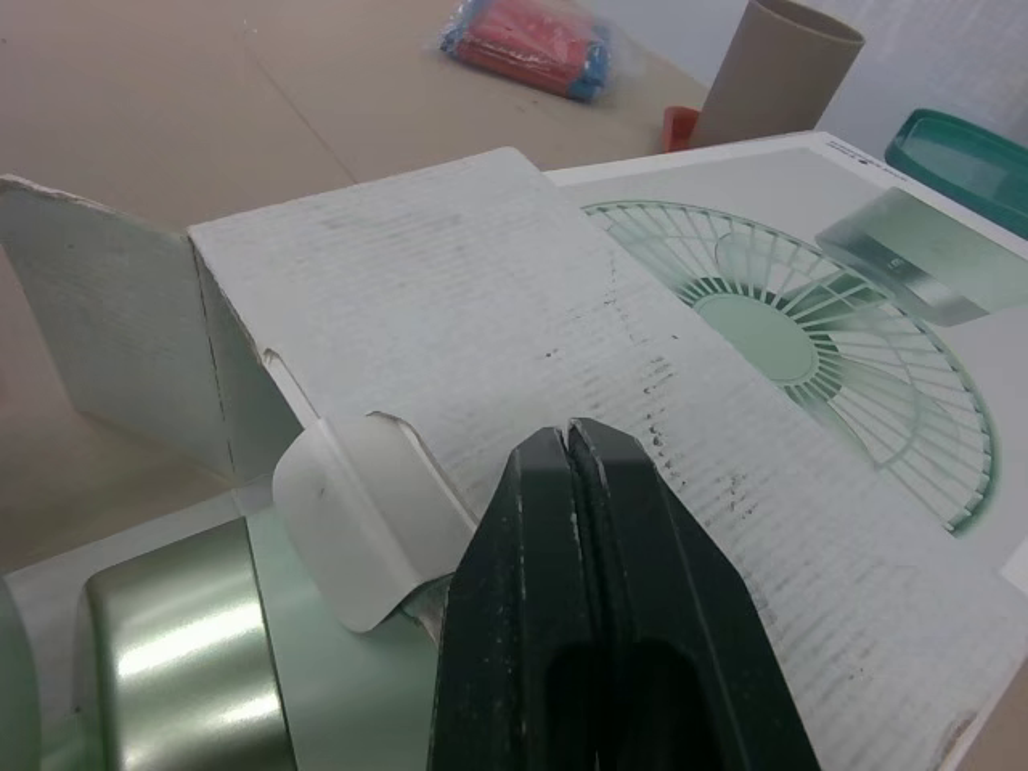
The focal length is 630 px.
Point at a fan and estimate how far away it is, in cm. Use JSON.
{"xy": [826, 333], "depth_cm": 14.9}
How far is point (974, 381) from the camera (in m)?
0.149
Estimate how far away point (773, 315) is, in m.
0.150
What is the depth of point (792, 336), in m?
0.146
